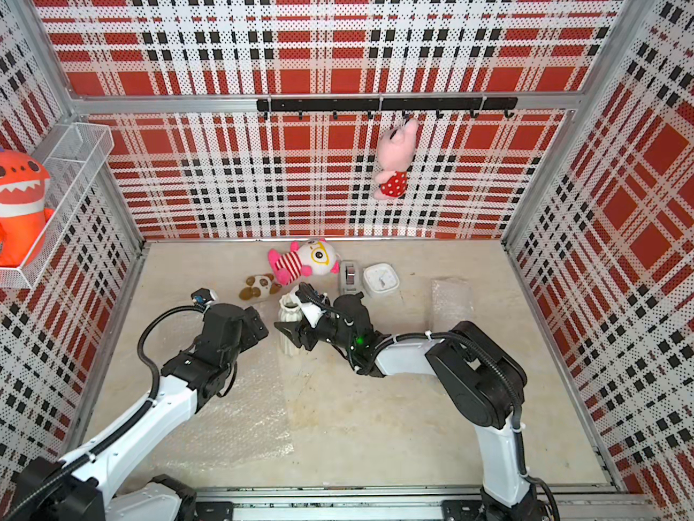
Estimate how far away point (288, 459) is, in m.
0.83
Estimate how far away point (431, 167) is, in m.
1.09
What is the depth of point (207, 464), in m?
0.82
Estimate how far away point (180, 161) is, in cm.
106.3
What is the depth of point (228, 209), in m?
1.20
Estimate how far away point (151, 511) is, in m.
0.58
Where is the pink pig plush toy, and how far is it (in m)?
(396, 148), 0.926 m
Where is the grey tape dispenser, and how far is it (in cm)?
(351, 270), 109.0 cm
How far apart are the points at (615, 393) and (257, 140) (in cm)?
102.1
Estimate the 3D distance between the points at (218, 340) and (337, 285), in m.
0.54
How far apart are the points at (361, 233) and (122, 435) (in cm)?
96.8
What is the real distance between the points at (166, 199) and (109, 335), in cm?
42.1
